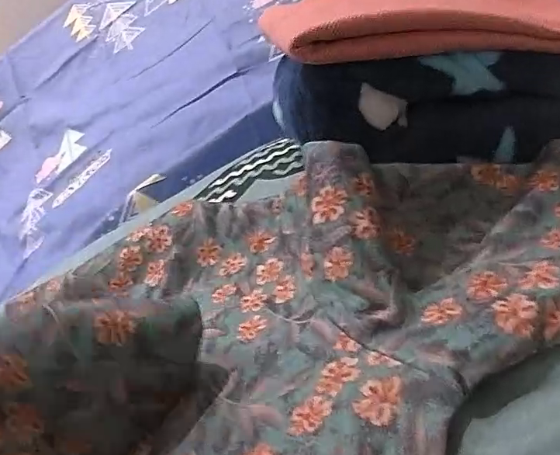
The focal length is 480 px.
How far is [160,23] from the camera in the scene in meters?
0.987

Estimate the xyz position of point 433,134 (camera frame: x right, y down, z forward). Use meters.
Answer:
(0.090, -0.060, 0.278)

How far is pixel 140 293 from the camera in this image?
0.355m

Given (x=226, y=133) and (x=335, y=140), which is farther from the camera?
(x=226, y=133)

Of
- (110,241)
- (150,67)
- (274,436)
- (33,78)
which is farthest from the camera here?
(33,78)

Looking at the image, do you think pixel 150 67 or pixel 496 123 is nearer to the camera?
pixel 496 123

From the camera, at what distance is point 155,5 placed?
3.315ft

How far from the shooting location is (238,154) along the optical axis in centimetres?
68.7

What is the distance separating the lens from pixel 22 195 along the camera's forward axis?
1.024m

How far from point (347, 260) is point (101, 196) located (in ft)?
2.166

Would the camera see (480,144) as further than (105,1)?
No

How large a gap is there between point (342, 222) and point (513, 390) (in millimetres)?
121

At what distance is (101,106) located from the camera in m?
0.993

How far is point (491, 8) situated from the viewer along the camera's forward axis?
264mm

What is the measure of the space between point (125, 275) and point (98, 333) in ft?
0.508

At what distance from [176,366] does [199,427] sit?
0.120 ft

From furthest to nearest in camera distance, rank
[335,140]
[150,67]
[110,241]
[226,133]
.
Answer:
[150,67], [226,133], [110,241], [335,140]

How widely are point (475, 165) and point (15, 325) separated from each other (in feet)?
0.873

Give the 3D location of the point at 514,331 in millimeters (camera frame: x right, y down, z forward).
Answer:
(96, 37, 176)

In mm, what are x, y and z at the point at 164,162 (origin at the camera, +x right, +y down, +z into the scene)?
(-179, -109, 752)

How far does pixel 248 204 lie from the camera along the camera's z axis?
36.1 centimetres

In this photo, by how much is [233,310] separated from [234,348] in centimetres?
3.8

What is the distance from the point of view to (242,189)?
44.6 cm
